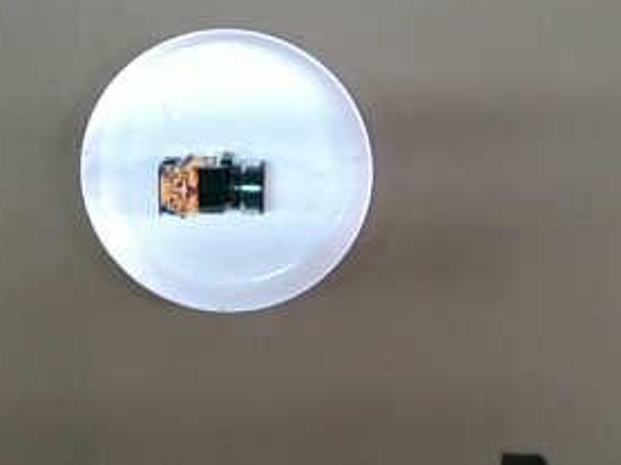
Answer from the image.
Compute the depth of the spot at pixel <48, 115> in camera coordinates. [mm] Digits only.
553
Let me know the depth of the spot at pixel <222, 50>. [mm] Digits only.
539
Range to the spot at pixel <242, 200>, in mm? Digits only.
544
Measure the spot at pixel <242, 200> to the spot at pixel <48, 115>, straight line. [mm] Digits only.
138
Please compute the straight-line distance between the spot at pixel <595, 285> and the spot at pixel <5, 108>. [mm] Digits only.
413
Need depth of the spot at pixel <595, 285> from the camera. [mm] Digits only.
602
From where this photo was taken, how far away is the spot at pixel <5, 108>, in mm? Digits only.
550
